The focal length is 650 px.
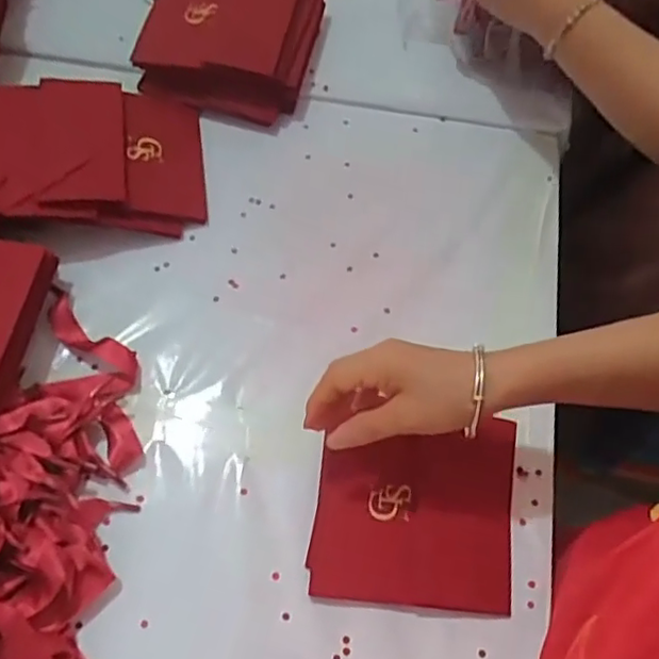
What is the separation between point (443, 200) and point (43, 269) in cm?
35.2

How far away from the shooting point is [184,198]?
0.59 metres

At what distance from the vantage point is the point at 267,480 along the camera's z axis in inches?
18.99

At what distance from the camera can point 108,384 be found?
50.7 cm

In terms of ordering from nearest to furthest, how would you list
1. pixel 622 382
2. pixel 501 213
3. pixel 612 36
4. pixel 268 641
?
pixel 622 382 → pixel 268 641 → pixel 612 36 → pixel 501 213

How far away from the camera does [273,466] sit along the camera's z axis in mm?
487

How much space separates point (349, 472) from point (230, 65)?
38.8cm

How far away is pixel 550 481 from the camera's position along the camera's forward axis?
487mm

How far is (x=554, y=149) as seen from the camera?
65.2 cm

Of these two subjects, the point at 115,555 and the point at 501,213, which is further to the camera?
the point at 501,213

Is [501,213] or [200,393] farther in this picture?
[501,213]

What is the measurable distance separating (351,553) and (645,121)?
15.53 inches

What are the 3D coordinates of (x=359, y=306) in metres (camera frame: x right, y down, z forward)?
(0.025, -0.019, 0.557)

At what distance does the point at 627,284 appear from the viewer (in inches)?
32.00

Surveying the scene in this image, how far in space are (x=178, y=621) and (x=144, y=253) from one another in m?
0.30

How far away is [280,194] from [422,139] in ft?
0.52

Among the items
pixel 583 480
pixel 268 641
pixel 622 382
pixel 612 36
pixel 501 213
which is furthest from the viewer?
pixel 583 480

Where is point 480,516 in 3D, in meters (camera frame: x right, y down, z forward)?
(0.109, 0.135, 0.463)

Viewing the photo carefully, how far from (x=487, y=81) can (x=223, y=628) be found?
561mm

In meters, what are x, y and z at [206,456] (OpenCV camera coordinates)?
(-0.094, 0.096, 0.491)

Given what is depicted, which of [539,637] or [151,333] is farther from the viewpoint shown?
[151,333]

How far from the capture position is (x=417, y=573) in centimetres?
44.5

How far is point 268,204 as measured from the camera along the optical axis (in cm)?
60.4
